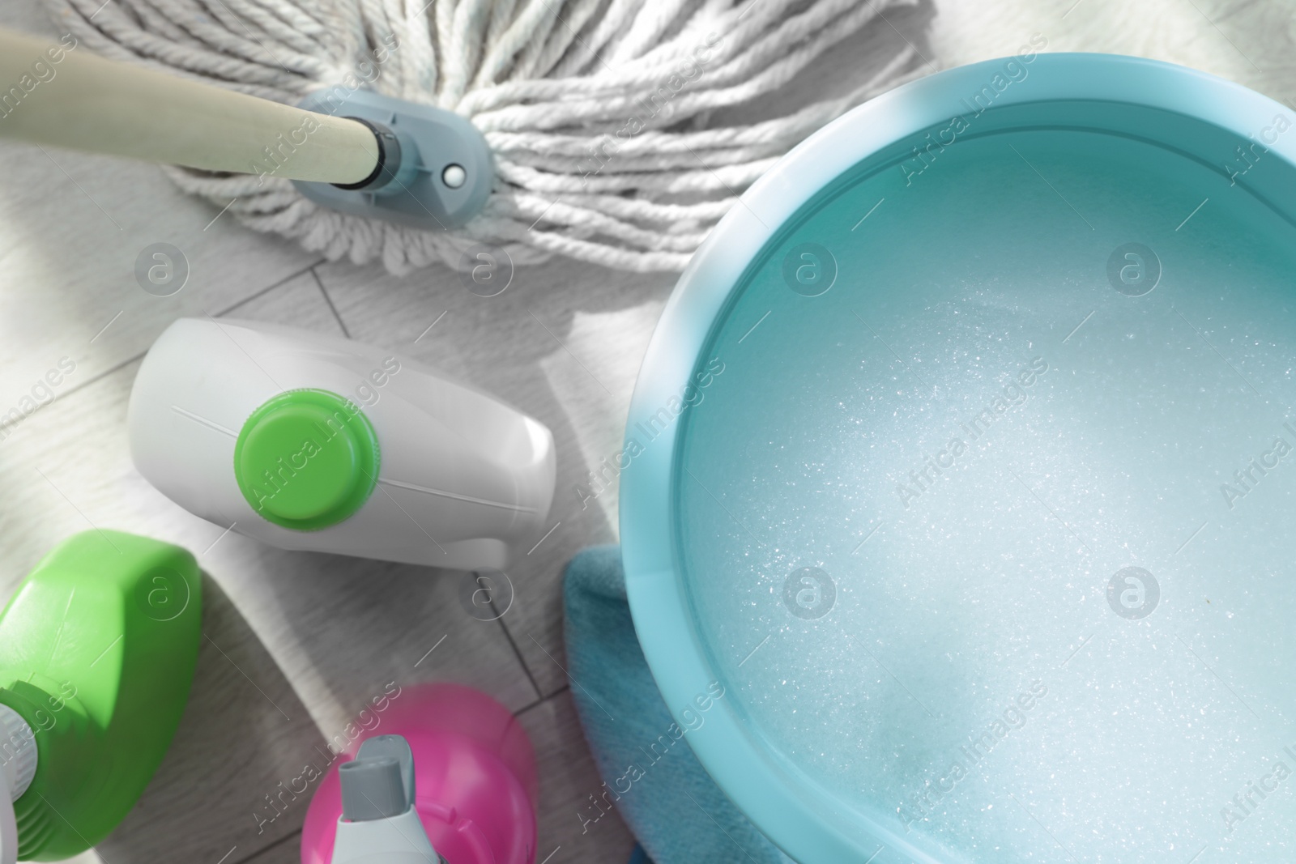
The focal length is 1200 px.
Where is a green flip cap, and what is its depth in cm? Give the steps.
Location: (306, 459)
Opposite edges: (237, 481), (377, 438)
Size in pixels = √((377 - 237)² + (481 - 438)²) = 146 px
Real size ≈ 4.0 cm
Distance from the camera = focal length × real size / size in pixels = 1200 × 4.0 / 146 = 32.9 cm
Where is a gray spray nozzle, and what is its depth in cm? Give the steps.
Location: (377, 780)
Opposite edges: (355, 822), (401, 738)
Size in pixels = √((401 - 355)² + (822 - 738)²) = 96 px
Real size ≈ 2.6 cm
Distance from the camera = focal length × real size / size in pixels = 1200 × 2.6 / 96 = 32.5 cm
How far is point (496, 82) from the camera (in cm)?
42.0
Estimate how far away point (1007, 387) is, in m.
0.42
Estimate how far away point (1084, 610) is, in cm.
42.1
